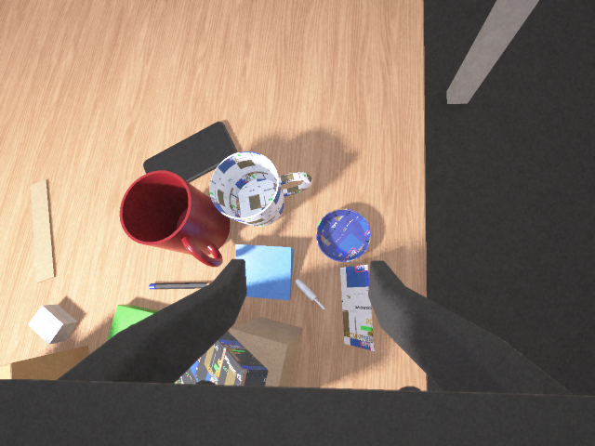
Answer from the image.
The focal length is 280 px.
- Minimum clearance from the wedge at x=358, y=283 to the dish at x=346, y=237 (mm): 6 mm
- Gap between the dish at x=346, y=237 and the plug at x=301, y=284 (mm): 46 mm
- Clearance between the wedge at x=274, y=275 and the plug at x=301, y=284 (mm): 5 mm
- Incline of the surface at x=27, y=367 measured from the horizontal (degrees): 90°
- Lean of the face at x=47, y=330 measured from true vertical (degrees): 90°
